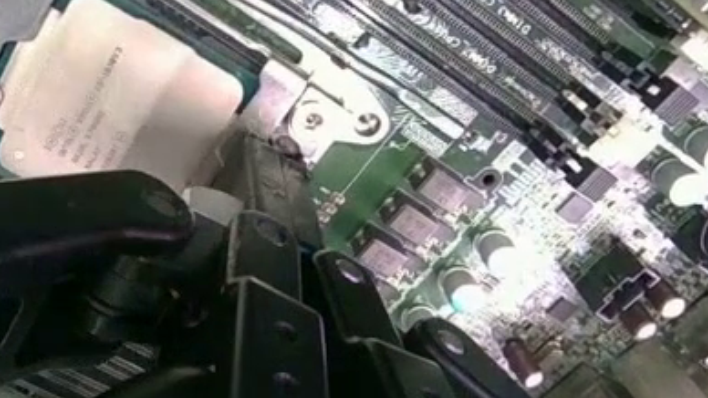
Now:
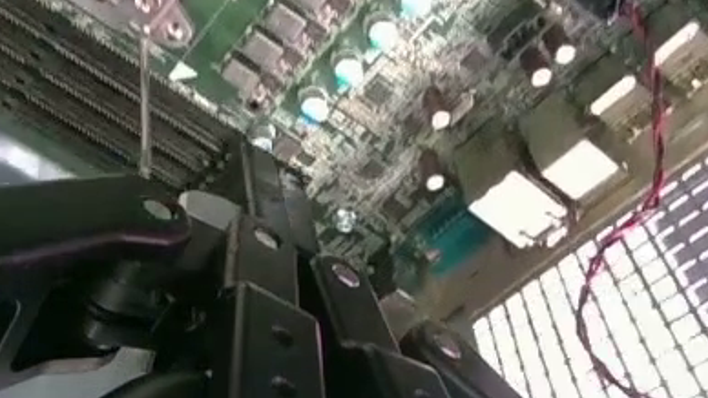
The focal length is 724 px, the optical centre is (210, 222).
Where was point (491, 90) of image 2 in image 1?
[580, 336]
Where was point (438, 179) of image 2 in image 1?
out of view
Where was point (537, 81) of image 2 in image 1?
[641, 336]
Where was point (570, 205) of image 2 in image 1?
out of view
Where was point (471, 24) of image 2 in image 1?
[558, 273]
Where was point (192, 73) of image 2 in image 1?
hidden
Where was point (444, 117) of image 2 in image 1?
[538, 377]
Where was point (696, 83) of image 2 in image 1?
out of view
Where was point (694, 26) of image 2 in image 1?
out of view
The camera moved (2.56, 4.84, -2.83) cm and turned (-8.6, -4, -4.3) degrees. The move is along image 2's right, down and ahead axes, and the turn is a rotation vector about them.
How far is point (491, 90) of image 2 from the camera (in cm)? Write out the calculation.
Match in image 1: (580, 336)
Lens distortion: small
Corrected for the turn = (580, 336) rotated by (8.6, 4, 4.3) degrees = (634, 259)
Disparity in y = 259 - 90 = 169 px
Pixels from centre = 259 - 222 = 37 px
Depth = (focal length * move down - pixels from centre * move ahead) / disparity = (724 * 4.84 - 37 * (-2.83)) / 169 = (3504.16 - (-104.71)) / 169 = 3608.87 / 169 = 21.4 cm
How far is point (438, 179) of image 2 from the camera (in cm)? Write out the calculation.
Match in image 1: out of view, so can't triangulate
Depth: about 21.9 cm
